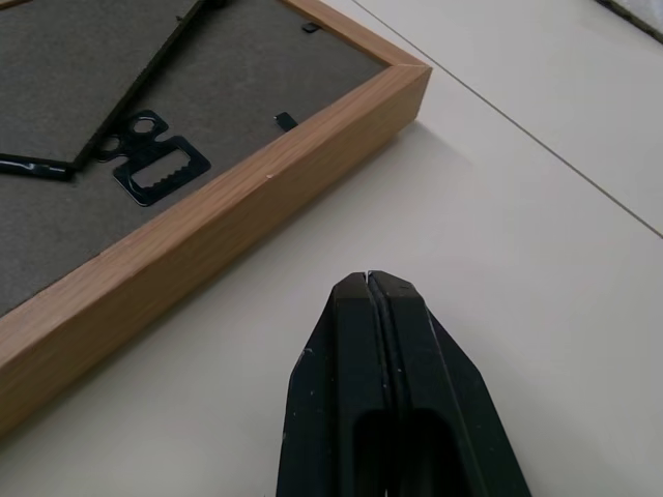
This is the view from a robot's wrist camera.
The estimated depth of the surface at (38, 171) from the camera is 10.2 centimetres.
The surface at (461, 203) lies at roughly 13.1 centimetres from the camera.
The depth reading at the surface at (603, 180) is 14.2 centimetres.
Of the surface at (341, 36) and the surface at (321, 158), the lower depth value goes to the surface at (321, 158).
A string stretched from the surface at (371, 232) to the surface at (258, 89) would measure 5.7 centimetres.
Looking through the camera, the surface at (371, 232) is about 12.3 centimetres away.
